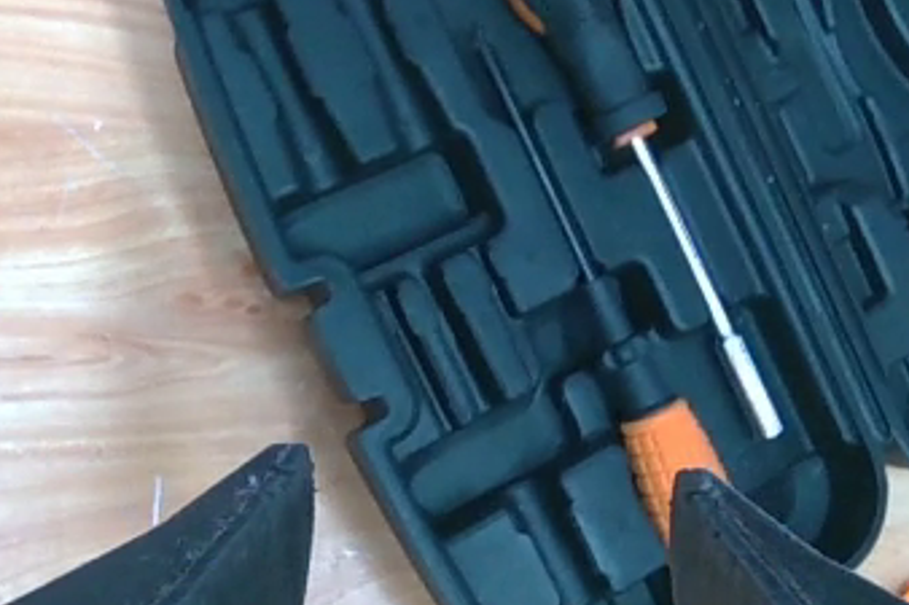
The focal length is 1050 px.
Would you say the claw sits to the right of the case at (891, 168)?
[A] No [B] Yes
A
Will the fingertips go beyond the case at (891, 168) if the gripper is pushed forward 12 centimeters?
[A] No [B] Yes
A
